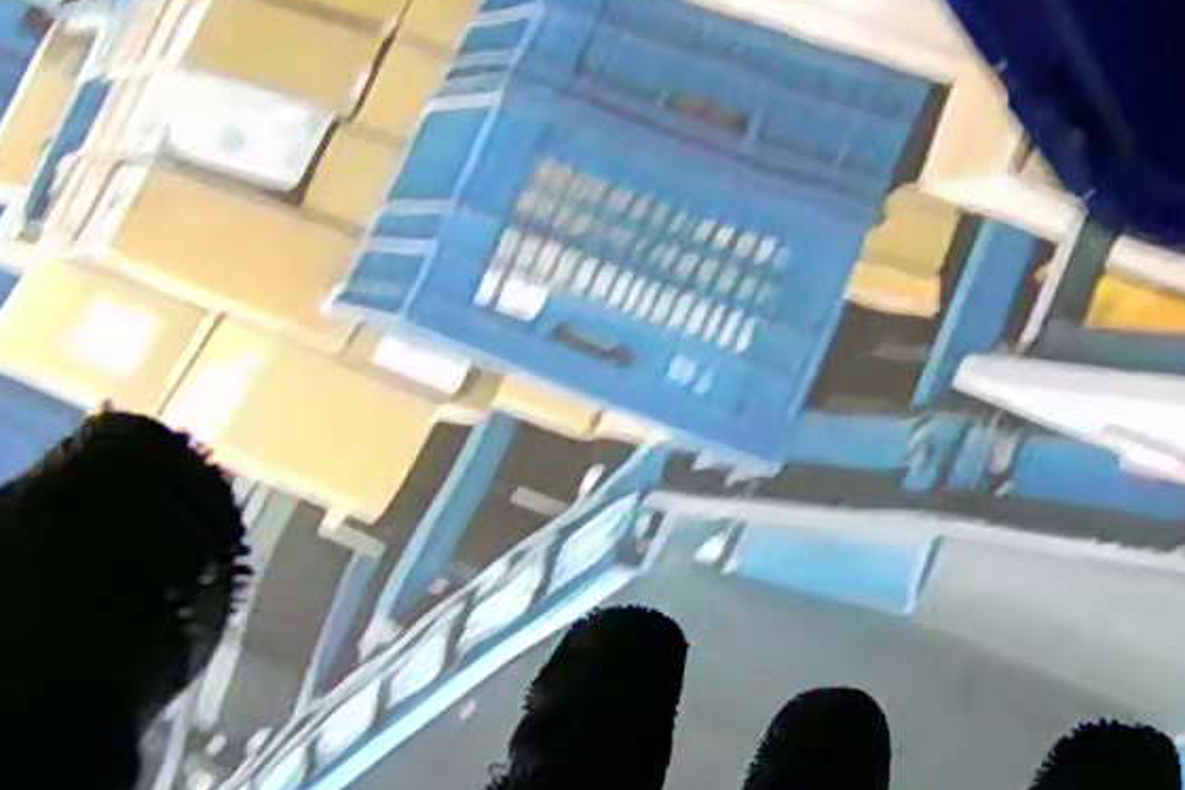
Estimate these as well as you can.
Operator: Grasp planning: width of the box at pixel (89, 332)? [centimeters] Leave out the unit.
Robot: 5.5
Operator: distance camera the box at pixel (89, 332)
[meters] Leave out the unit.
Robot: 0.472
